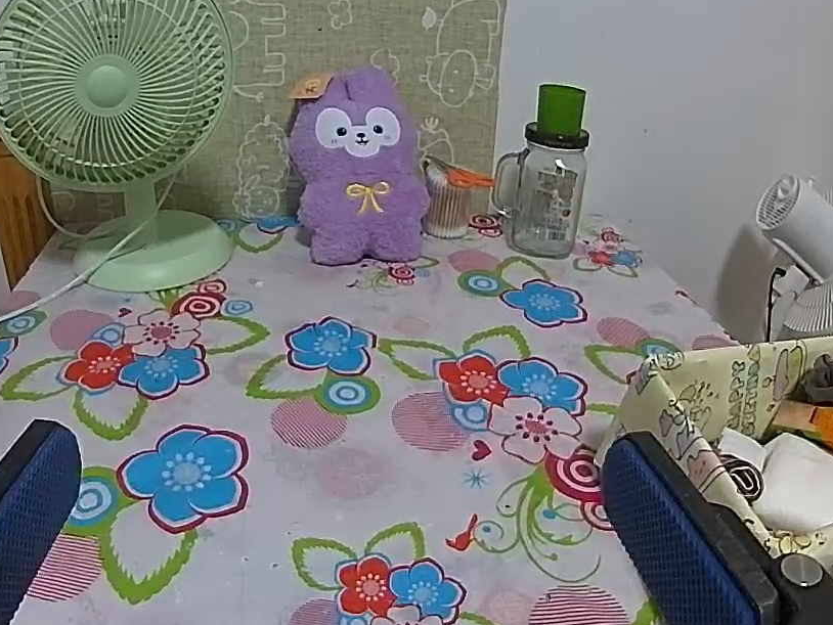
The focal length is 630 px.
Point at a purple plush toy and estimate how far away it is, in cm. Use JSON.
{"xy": [356, 134], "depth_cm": 65.9}
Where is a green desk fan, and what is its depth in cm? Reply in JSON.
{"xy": [112, 55], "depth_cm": 46.6}
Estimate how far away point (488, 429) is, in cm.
42.4
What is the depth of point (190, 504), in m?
0.354
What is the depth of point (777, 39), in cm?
74.8
